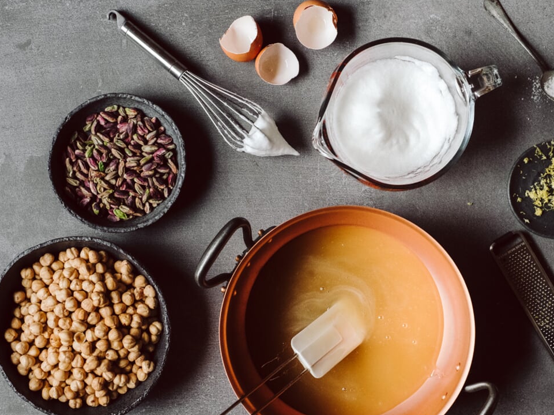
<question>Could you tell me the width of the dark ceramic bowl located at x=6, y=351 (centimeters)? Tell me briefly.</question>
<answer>20.1 centimetres, roughly.</answer>
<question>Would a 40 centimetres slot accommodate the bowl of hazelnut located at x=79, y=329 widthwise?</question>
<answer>Yes</answer>
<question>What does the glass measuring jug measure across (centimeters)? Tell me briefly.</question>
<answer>Roughly 15.6 centimetres.</answer>
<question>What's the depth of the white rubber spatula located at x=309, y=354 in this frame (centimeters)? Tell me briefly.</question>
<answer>That's 72.9 centimetres.</answer>
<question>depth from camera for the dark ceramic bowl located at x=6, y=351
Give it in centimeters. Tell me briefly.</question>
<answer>That's 76.3 centimetres.</answer>
